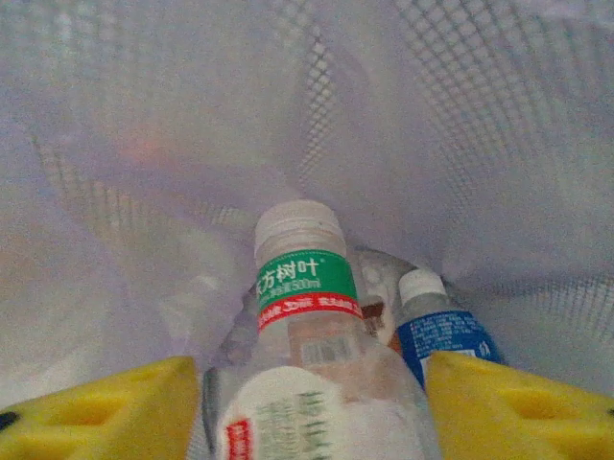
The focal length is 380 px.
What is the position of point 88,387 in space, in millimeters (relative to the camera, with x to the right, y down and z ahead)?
(-43, 31, 73)

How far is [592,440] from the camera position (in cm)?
5.8

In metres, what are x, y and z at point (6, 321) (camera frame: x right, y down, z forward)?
(-0.200, 0.060, 0.245)

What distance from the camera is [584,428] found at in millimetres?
58

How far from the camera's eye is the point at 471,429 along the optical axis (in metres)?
0.069

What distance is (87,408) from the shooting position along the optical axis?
0.071 metres

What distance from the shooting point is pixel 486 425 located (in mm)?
63

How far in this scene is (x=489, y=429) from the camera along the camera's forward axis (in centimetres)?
6.3

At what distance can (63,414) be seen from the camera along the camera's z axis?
0.067m

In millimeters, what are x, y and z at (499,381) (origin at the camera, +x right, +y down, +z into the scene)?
(38, 30, 73)

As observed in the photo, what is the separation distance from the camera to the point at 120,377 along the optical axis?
0.078 meters

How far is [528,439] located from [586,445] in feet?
0.039

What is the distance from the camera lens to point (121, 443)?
0.191 feet
